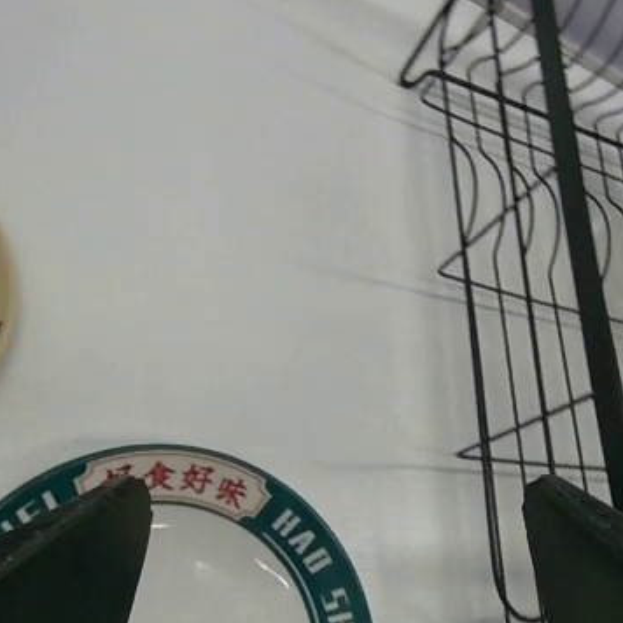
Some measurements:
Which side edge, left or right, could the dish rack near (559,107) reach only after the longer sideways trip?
left
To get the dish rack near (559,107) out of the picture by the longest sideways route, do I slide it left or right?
left
